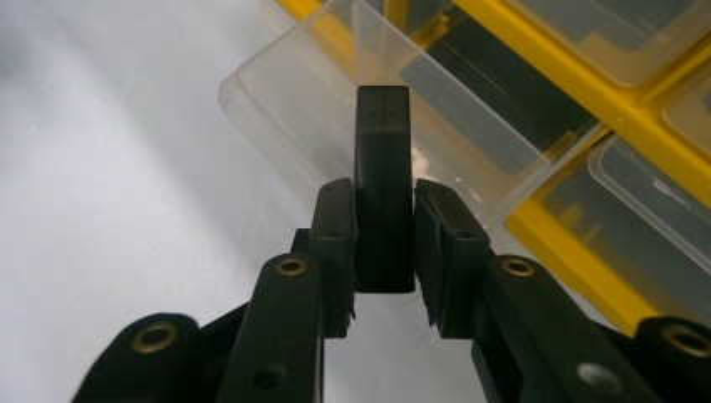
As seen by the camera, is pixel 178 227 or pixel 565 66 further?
pixel 178 227

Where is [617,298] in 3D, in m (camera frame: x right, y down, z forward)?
(0.143, 0.053, 0.197)

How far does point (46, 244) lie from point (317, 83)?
209mm

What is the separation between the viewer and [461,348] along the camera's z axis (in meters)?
0.213

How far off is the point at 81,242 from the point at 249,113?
6.81 inches

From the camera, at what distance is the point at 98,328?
21.9 centimetres

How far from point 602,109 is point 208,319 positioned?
226 millimetres

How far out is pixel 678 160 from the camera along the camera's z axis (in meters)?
0.122

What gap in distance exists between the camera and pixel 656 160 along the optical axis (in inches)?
5.03

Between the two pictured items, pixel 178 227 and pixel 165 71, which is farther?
pixel 165 71

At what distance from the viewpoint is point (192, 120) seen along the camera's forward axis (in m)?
0.262

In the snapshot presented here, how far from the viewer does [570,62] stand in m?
0.132

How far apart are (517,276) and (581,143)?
96 millimetres

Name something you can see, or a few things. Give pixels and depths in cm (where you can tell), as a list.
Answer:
- clear drawer (309, 98)
- small black block (383, 180): 9.1 cm

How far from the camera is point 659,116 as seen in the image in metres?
0.122

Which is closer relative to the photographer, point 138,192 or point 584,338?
point 584,338

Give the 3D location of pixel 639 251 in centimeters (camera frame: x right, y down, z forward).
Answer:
(13.8, 2.4, 17.5)

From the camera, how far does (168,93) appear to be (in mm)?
270
